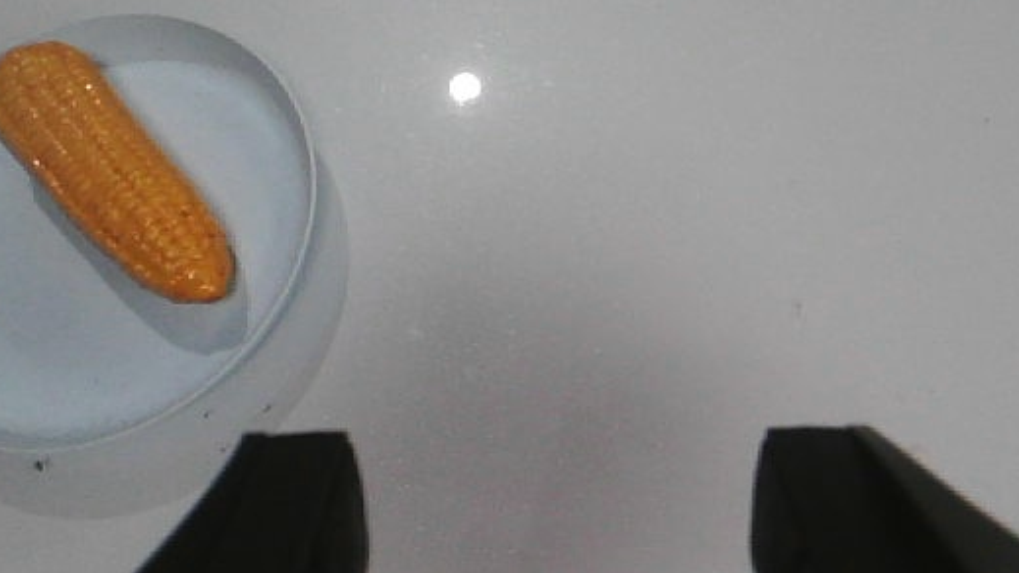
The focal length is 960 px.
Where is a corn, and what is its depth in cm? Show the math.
Pixel: (50, 103)
Endpoints: (8, 53), (209, 299)
Apparent span = sqrt((209 - 8)^2 + (299 - 53)^2) = 318 px
Real span ≈ 12.8 cm
Depth = focal length * real span / apparent span = 960 * 12.8 / 318 = 38.6 cm
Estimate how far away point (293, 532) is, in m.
0.092
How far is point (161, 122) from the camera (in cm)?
41.3
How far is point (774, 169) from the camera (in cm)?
37.7
